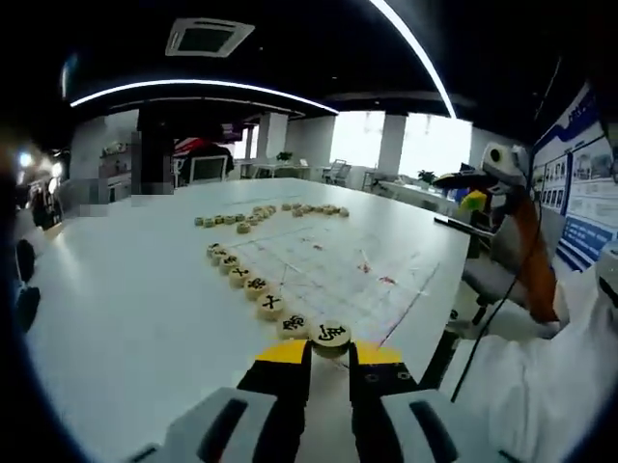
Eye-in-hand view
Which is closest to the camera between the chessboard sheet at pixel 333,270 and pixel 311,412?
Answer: pixel 311,412
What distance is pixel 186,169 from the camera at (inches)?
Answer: 71.8in
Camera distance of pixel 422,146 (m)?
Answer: 4.008m
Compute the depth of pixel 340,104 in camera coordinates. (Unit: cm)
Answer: 482.1cm
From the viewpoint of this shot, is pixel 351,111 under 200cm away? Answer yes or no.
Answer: no
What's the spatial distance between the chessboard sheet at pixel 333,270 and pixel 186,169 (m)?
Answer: 2.402m
